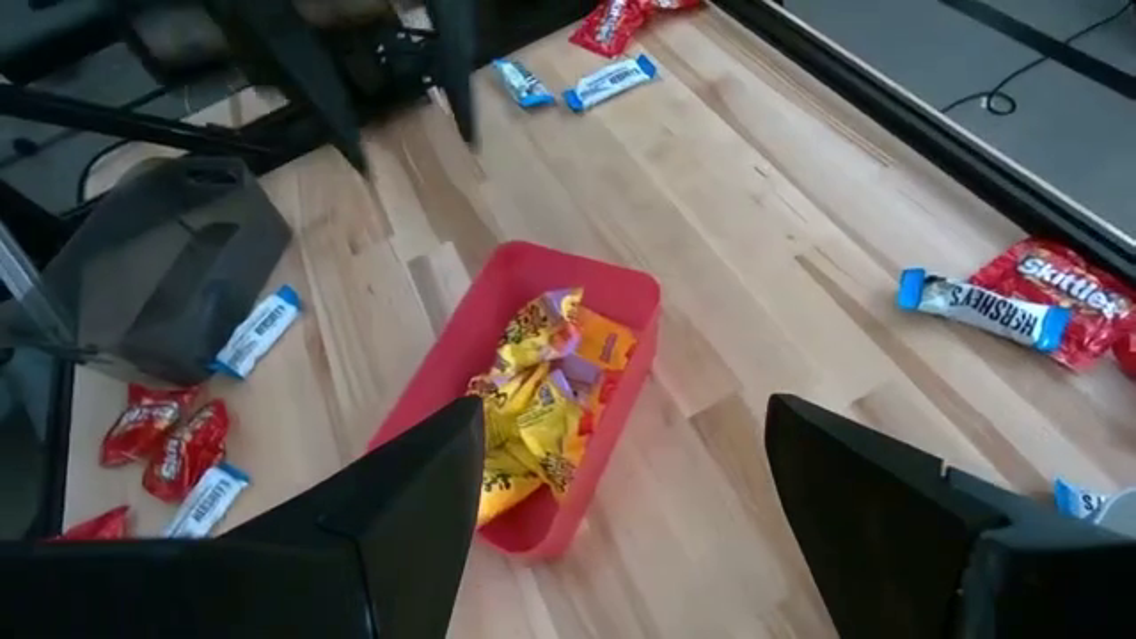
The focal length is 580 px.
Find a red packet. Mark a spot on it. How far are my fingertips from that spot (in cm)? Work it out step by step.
Where the fingertips would meet: at (634, 417), depth: about 10.9 cm
Red packet: at (190, 453), depth: about 42.1 cm
Forward = object depth - fingertip depth = 42.1 - 10.9 = 31.2 cm
Right of the fingertips: about -29.8 cm
Down from the fingertips: about 8.1 cm
Straight-line distance = sqrt(forward^2 + right^2 + down^2) = sqrt(31.2^2 + (-29.8)^2 + 8.1^2) = 43.9 cm
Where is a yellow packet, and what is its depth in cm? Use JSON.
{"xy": [542, 334], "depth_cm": 38.0}
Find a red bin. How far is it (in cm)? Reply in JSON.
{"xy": [529, 268], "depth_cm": 41.4}
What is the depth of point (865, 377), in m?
0.37
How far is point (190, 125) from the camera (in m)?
0.56
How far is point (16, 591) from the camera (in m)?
0.04
